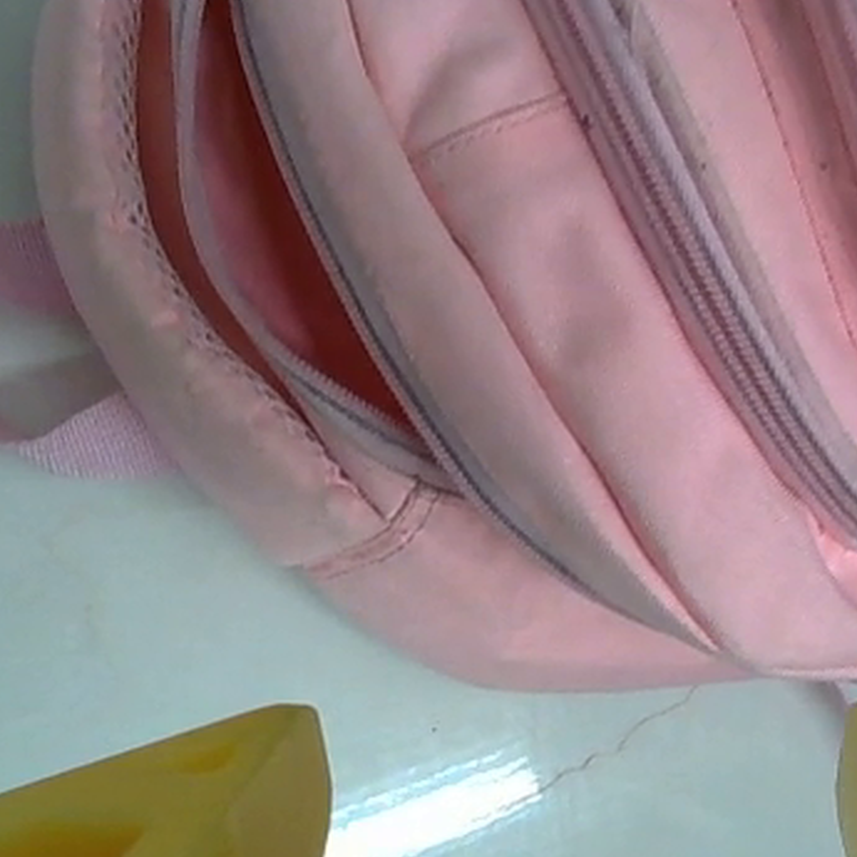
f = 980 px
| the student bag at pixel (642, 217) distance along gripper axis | 10.3 centimetres |
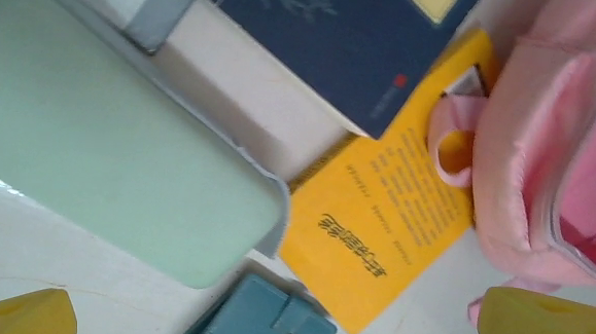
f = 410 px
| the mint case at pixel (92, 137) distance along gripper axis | 8.4 centimetres |
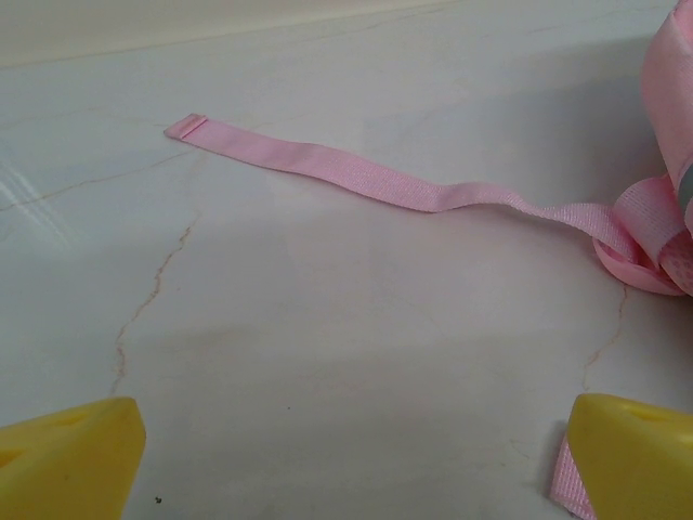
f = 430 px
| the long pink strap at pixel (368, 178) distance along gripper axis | 15.7 centimetres |
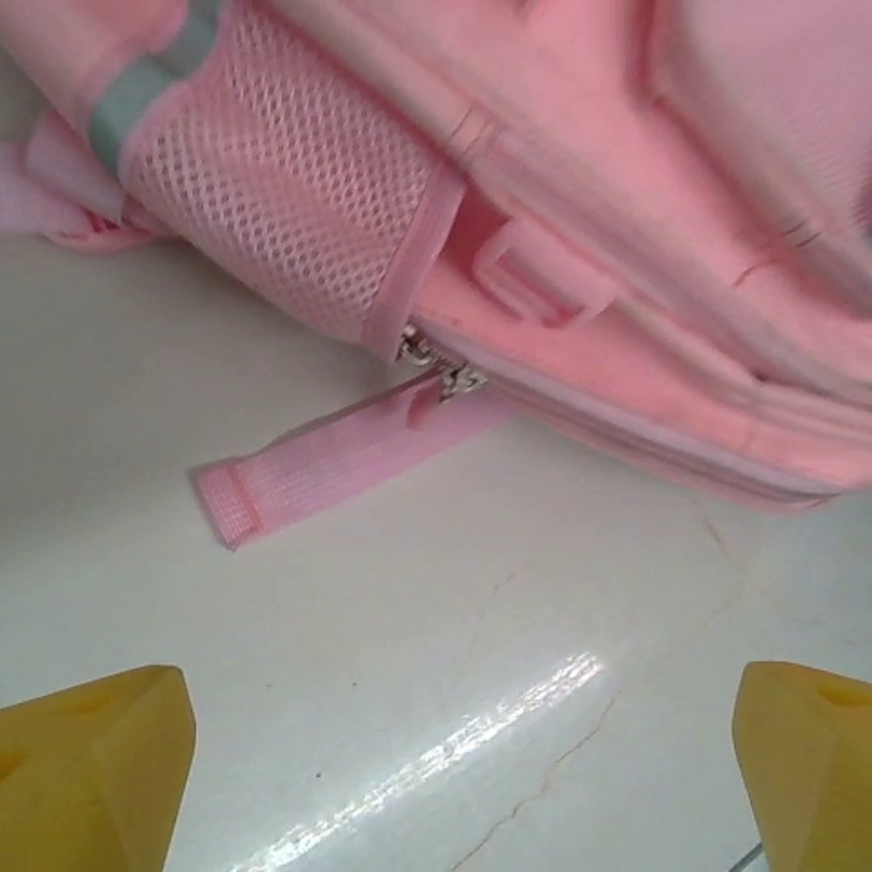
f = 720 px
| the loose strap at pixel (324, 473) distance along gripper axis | 14.2 centimetres |
